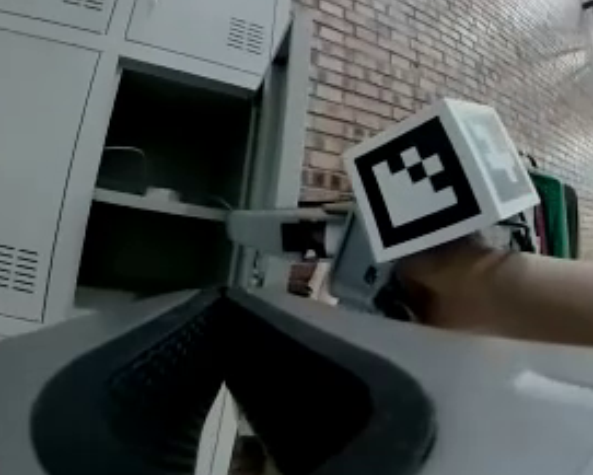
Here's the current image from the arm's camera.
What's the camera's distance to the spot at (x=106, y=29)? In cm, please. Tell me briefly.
From where the picture was taken, the spot at (x=106, y=29) is about 38.1 centimeters away.
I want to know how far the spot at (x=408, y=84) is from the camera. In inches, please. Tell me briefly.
From the viewpoint of this photo, the spot at (x=408, y=84) is 51.6 inches away.
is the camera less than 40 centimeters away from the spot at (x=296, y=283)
no
